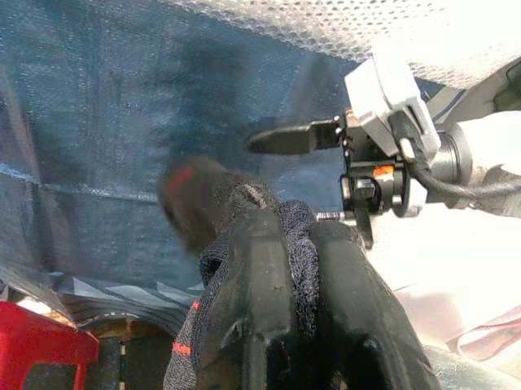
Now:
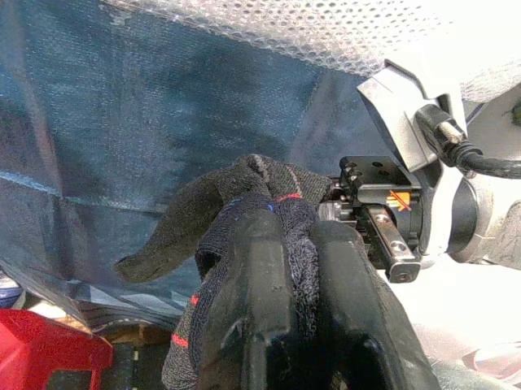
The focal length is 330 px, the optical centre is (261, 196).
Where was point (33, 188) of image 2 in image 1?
[10, 176]
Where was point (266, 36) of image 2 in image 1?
[246, 15]
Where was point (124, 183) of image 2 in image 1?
[105, 169]
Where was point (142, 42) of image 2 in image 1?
[119, 20]
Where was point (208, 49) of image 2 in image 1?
[187, 28]
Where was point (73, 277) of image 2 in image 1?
[55, 269]
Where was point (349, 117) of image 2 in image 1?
[332, 101]
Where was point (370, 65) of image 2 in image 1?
[351, 47]
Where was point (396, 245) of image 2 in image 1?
moved
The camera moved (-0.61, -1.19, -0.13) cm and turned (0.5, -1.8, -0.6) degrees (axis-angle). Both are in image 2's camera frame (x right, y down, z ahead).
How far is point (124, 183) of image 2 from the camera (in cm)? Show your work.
In image 1: (105, 169)
Lens distortion: small
With the camera's turn undone = (105, 169) rotated by (-0.5, 1.8, 0.6) degrees = (118, 171)
Shift in y = 171 − 183 = -12 px
Pixels from centre = 171 − 196 = -25 px
Depth = (focal length × move down − pixels from centre × move ahead) ÷ shift = (330 × (-1.19) − (-25) × (-0.13)) ÷ (-12) = (-392.7 − 3.25) ÷ (-12) = -395.95 ÷ (-12) = 33.0 cm
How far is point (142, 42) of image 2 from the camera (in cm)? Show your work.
In image 1: (119, 20)
Lens distortion: small
With the camera's turn undone = (119, 20) rotated by (-0.5, 1.8, 0.6) degrees = (134, 24)
Shift in y = 24 − 42 = -18 px
Pixels from centre = 24 − 196 = -172 px
Depth = (focal length × move down − pixels from centre × move ahead) ÷ shift = (330 × (-1.19) − (-172) × (-0.13)) ÷ (-18) = (-392.7 − 22.36) ÷ (-18) = -415.06 ÷ (-18) = 23.1 cm
